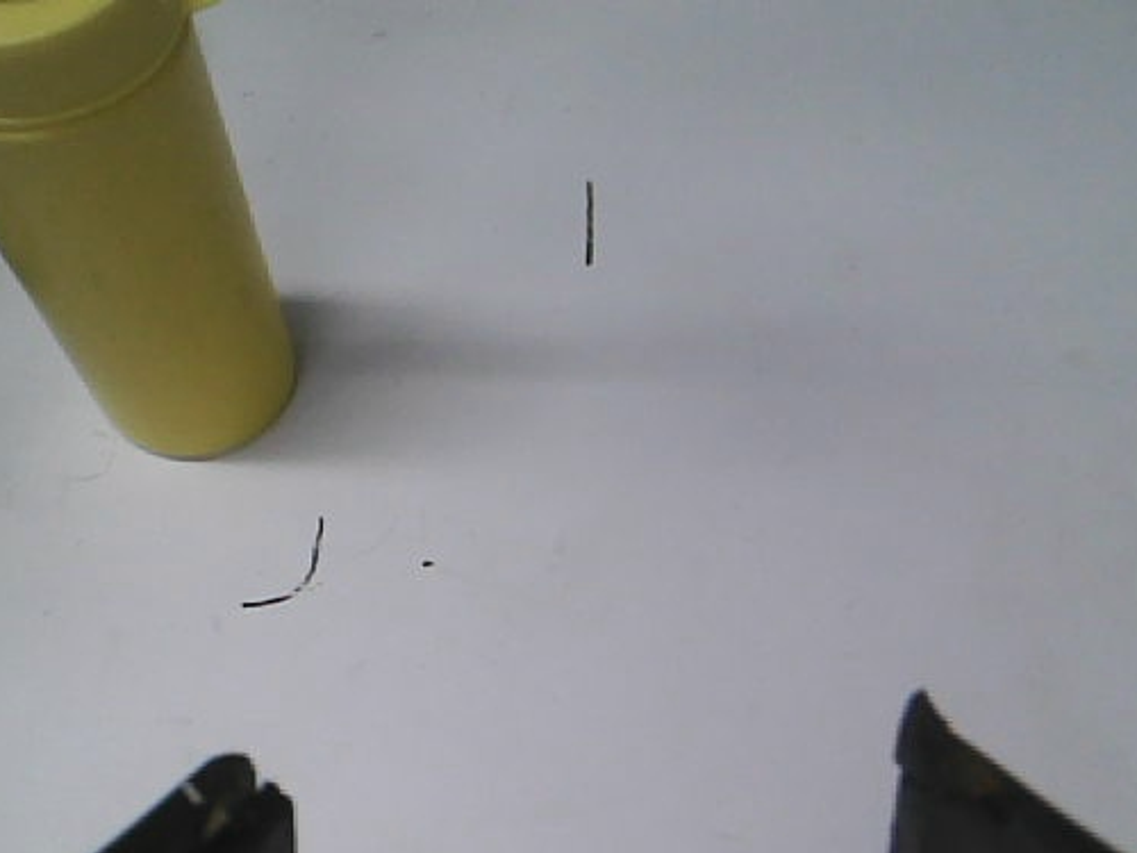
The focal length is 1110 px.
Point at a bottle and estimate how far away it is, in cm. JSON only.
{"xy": [67, 112], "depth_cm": 23.2}
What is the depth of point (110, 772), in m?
0.314
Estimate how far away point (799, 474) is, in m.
0.362
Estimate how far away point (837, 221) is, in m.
0.408
